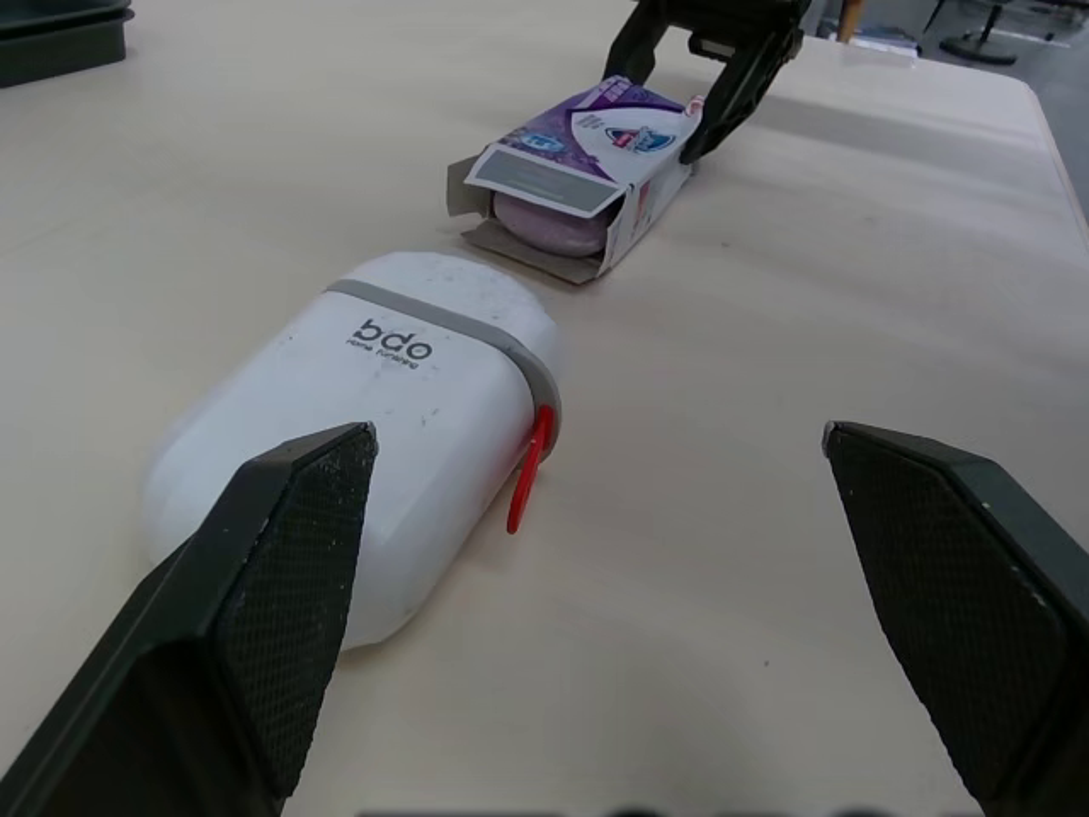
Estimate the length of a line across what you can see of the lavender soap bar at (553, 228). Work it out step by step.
Actual span ≈ 4.3 cm
Opposite edges: (495, 219), (606, 236)
Span in pixels = √((606 - 495)² + (236 - 219)²) = 112 px
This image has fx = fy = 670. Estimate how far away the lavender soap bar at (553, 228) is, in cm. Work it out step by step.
Distance = focal length · actual span / span in pixels = 670 · 4.3 / 112 = 25.7 cm
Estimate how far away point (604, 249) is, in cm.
24.4
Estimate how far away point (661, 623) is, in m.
0.144
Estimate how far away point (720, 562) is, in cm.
15.8
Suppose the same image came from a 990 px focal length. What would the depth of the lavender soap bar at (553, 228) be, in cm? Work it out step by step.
Distance = focal length · actual span / span in pixels = 990 · 4.3 / 112 = 38.0 cm
